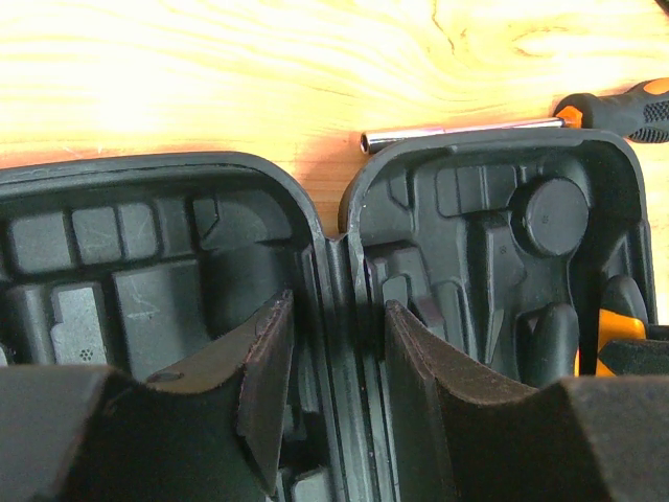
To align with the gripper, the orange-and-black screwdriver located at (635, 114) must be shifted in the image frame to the left.
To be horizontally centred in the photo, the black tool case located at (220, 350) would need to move right.
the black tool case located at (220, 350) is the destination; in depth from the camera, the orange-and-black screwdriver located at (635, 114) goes closer
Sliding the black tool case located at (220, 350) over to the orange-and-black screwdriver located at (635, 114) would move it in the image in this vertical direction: up.
